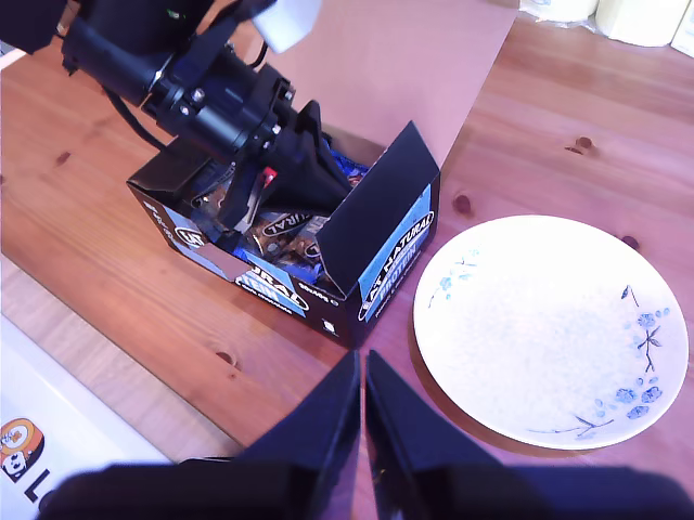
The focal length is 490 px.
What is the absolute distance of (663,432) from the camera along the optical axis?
0.35 meters

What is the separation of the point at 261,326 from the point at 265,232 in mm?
85

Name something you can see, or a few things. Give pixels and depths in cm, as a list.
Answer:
- box (294, 287): 36.7 cm

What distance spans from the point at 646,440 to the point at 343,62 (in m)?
0.38

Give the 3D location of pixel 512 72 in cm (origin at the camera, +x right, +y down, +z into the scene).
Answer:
(18.9, -22.8, 58.9)

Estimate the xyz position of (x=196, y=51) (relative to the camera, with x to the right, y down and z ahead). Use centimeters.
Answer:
(-8.5, -11.4, 26.7)

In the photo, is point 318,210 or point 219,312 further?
point 219,312

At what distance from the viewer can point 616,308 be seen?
1.292ft

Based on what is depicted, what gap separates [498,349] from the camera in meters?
0.39

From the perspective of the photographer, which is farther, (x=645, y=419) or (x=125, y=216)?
(x=125, y=216)

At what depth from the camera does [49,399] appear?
0.41m

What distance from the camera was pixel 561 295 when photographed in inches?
16.07

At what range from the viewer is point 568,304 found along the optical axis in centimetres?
40.2

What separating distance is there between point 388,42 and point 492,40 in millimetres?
88

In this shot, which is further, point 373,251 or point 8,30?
point 373,251

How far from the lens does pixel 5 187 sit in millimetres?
572

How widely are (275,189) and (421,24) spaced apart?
214 millimetres

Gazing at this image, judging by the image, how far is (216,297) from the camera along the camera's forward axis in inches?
17.93
